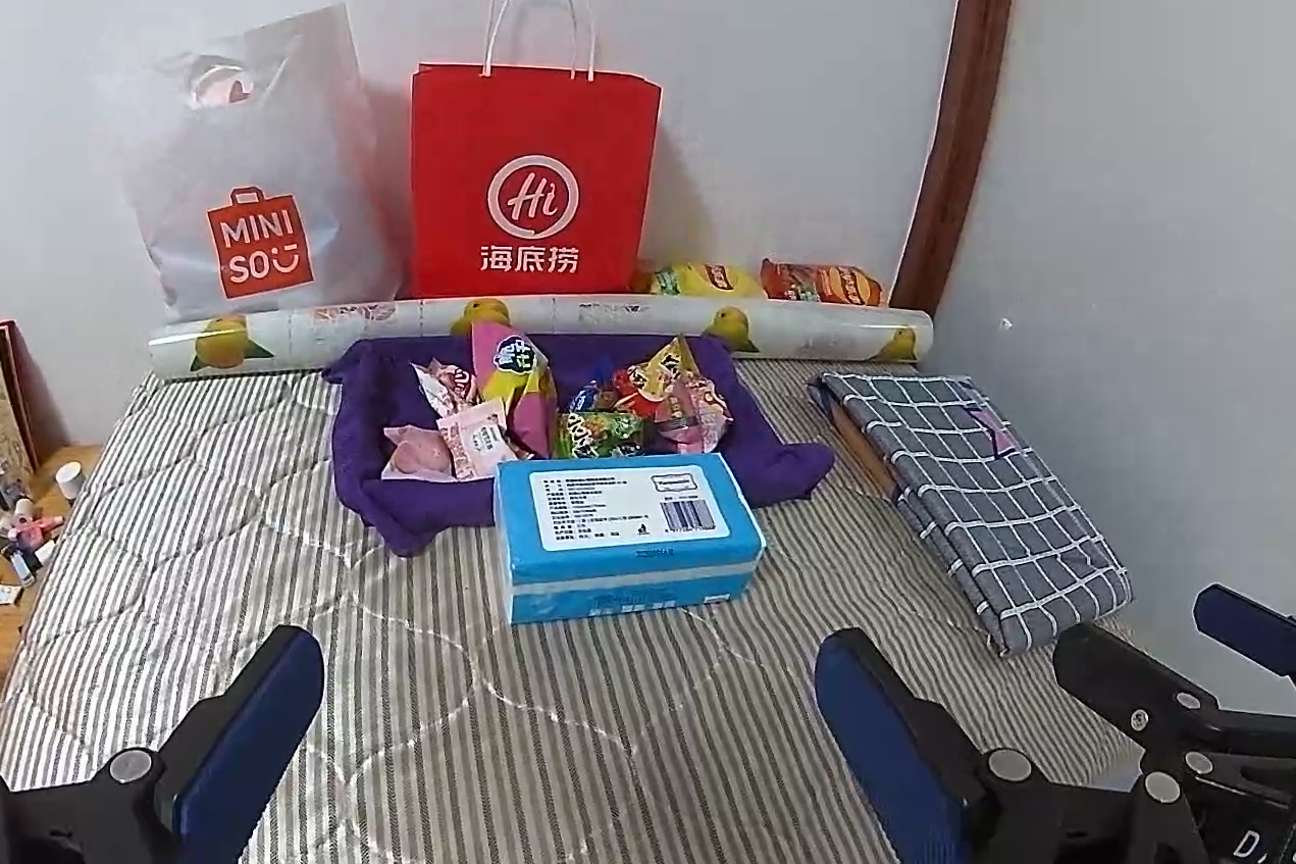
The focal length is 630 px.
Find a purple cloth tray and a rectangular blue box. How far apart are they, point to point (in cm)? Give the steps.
Purple cloth tray: at (373, 372), depth ≈ 51.0 cm
Rectangular blue box: at (662, 529), depth ≈ 36.5 cm
Difference in the image plane ≈ 24.8 cm
Depth difference = 51.0 - 36.5 = 14.5 cm
Total distance = √(difference in the image plane² + depth difference²) = √(24.8² + 14.5²) = 28.7 cm
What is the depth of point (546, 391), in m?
0.487
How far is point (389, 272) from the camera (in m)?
0.591
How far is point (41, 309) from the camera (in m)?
0.576
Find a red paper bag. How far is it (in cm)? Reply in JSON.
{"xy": [531, 165], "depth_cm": 52.7}
